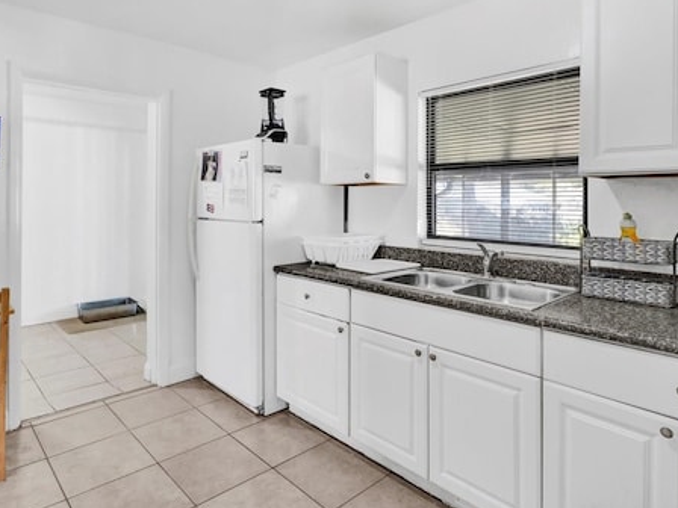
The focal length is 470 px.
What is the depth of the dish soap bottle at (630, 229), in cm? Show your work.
Opposite edges: (627, 211), (632, 242)
True size ≈ 13.0 cm
Size in pixels = √((632 − 627)² + (242 − 211)²) = 31 px
Depth = focal length × true size / size in pixels = 470 × 13.0 / 31 = 197.1 cm
